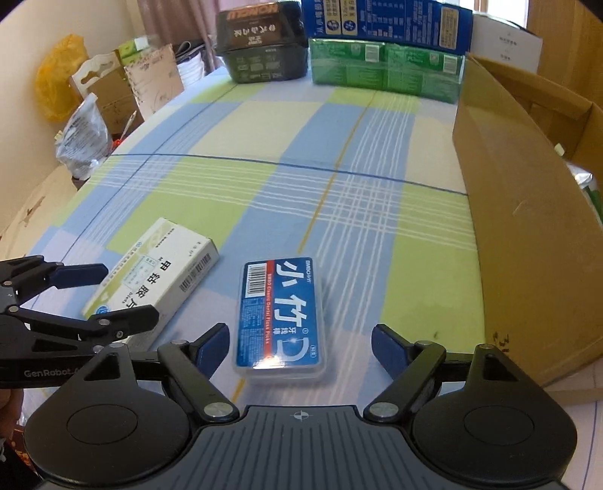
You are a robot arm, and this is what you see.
Is the surface at (x=376, y=295) more than 30 cm from where the picture was taken? Nope
nearer the camera? the surface at (x=293, y=97) or the surface at (x=388, y=400) The surface at (x=388, y=400)
What distance is the surface at (x=433, y=198) from the camera at (centimetres)? No need to be exact. 26 cm
How far apart, point to point, are the surface at (x=388, y=400) and the surface at (x=303, y=48) (centimetres)? No need to be exact. 57 cm
What's the distance from my viewpoint to the surface at (x=303, y=48) (centimetres)? No need to be exact. 42 cm
